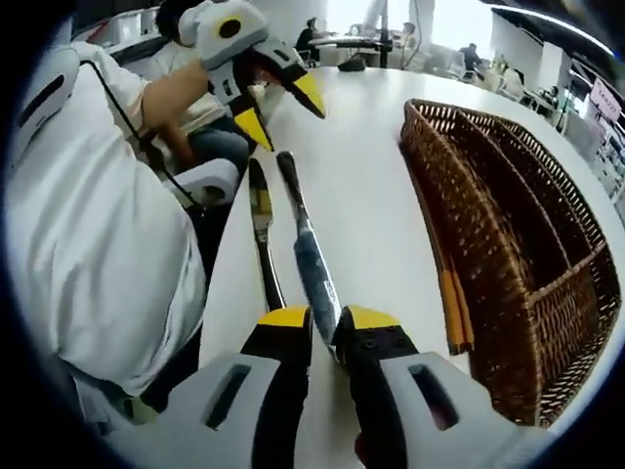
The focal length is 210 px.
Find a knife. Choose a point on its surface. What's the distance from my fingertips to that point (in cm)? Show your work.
Where the fingertips would meet: pixel (340, 304), depth ~ 12.8 cm
Knife: pixel (315, 277), depth ~ 13.5 cm
Ahead = object depth - fingertip depth = 13.5 - 12.8 = 0.7 cm
Right of the fingertips ~ -1.6 cm
Down from the fingertips ~ -1.6 cm
Distance = sqrt(ahead**2 + right**2 + down**2) = sqrt(0.7**2 + (-1.6)**2 + (-1.6)**2) = 2.4 cm
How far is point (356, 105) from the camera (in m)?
0.32
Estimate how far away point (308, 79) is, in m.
0.17
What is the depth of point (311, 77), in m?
0.17
